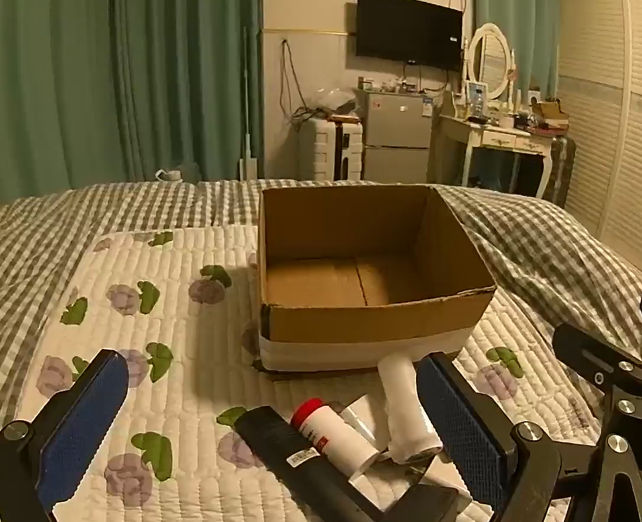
What's the camera's distance to the surface at <442, 63>? Report lengths in meters. Round it.
Close to 2.0 m.
How far does the surface at <427, 160> lie from the point of view of this shot? Report lengths in meters. Round it.
2.0 m from the camera.
Which one is more distant from the lens: the surface at <447, 126> or the surface at <345, 400>?
It's the surface at <447, 126>.
Camera-to-surface at <538, 353> range? Report lengths in meters. Round it.
Looks like 0.4 m.
How far off is the surface at <305, 213> from whoever took this picture? Report lengths in meters. Round it.
About 0.4 m from the camera.
